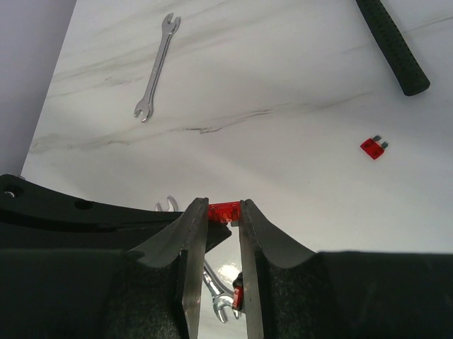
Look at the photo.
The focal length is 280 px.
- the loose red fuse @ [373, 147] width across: 1.9 centimetres
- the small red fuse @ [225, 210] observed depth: 14.6 centimetres
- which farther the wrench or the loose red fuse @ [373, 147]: the wrench
